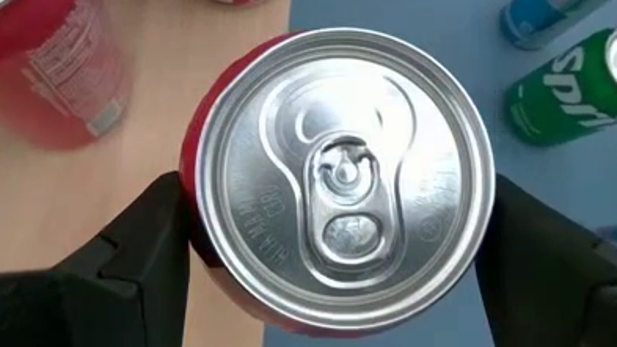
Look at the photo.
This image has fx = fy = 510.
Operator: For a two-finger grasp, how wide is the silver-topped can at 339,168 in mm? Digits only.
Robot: 54
